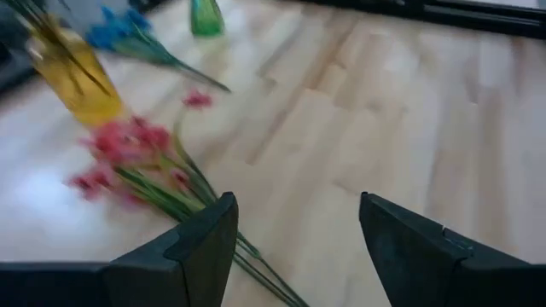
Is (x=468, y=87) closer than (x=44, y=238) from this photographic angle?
No

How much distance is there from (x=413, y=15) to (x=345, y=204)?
0.44 meters

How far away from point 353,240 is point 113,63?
18.38 inches

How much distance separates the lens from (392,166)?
11.98 inches

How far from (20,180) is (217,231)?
0.36m

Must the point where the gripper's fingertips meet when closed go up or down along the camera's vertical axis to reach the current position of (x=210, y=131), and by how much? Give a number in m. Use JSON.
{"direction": "up", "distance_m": 0.050}

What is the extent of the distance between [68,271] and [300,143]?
0.993 ft

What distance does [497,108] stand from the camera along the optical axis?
0.36 meters

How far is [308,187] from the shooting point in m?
0.29

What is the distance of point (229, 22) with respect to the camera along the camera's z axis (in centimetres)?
54.4

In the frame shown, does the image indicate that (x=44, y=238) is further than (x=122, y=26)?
No

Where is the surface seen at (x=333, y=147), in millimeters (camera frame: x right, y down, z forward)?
(68, -10, 325)

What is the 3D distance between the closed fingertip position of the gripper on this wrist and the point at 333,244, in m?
0.16

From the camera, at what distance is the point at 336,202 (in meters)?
0.28

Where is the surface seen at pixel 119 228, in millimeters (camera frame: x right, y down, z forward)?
(-151, 71, 266)

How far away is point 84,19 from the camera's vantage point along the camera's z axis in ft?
1.58

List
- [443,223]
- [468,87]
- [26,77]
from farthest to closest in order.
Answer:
[26,77]
[468,87]
[443,223]

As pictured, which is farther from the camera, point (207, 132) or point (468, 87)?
point (468, 87)

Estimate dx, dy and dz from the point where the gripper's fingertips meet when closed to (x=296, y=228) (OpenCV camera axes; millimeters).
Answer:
(10, 49, 152)

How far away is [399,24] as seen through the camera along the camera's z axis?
0.52 metres

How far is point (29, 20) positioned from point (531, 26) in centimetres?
71.4

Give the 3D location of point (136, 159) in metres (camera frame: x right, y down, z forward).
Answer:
(-0.135, 0.003, 0.267)

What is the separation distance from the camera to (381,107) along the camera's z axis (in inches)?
14.48

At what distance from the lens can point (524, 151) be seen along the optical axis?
0.31 m

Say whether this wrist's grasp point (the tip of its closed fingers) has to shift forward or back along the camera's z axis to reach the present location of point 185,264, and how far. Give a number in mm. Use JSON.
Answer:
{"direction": "back", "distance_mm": 51}

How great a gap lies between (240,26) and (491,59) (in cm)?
43.2

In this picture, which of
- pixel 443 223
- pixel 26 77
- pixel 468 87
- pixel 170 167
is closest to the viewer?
pixel 443 223
